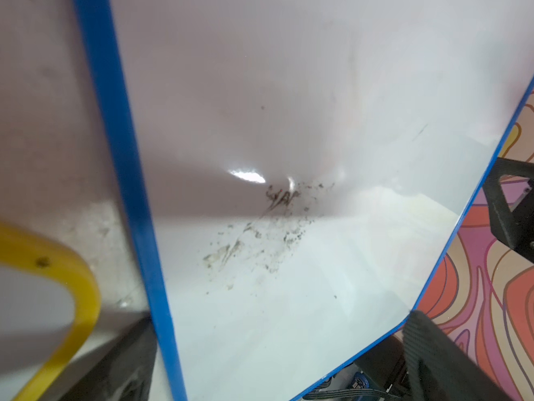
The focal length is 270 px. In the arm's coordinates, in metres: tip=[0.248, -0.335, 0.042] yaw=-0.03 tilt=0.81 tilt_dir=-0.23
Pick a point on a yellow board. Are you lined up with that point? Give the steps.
Yellow board: pixel (1, 241)
Going straight down, the gripper lands at: (226, 287)
Gap right in the picture ≈ -0.046 m
Gap up in the picture ≈ 0.056 m
Picture right, in the arm's axes = (cos(yaw), sin(yaw)) = (cos(-0.03), sin(-0.03)) = (1.000, -0.030)
Picture up, in the arm's axes = (-sin(yaw), cos(yaw)) = (0.030, 1.000)
Move = gap right * picture right + gap up * picture up = -0.046 * (1.000, -0.030) + 0.056 * (0.030, 1.000) = (-0.044, 0.057) m
Goal = tip + move = (0.248, -0.335) + (-0.044, 0.057) = (0.204, -0.278) m
Length of the move = sqrt((-0.044)^2 + 0.057^2) = 0.072 m
Lined up (within 0.02 m)? 0.072 >= 0.02, so no
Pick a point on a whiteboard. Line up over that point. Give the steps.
Whiteboard: pixel (324, 73)
Going straight down, the gripper lands at: (226, 287)
Gap right in the picture ≈ 0.035 m
Gap up in the picture ≈ 0.074 m
Picture right, in the arm's axes = (cos(yaw), sin(yaw)) = (cos(-0.03), sin(-0.03)) = (1.000, -0.030)
Picture up, in the arm's axes = (-sin(yaw), cos(yaw)) = (0.030, 1.000)
Move = gap right * picture right + gap up * picture up = 0.035 * (1.000, -0.030) + 0.074 * (0.030, 1.000) = (0.037, 0.073) m
Goal = tip + move = (0.248, -0.335) + (0.037, 0.073) = (0.285, -0.262) m
Length of the move = sqrt(0.037^2 + 0.073^2) = 0.082 m
Lined up to begin with (within 0.02 m)? 0.082 >= 0.02, so no
